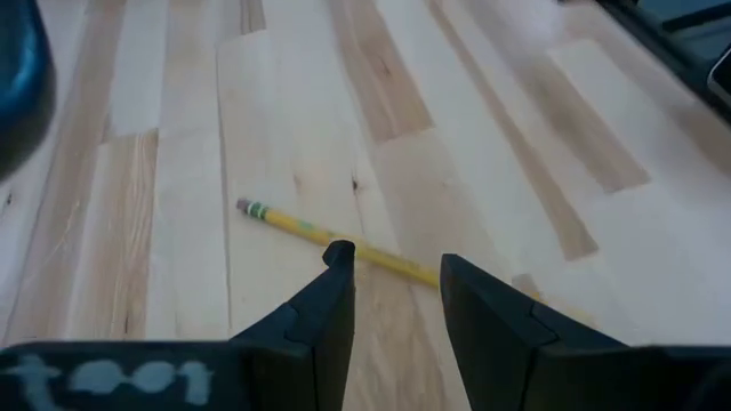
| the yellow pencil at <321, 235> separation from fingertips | 9 cm |
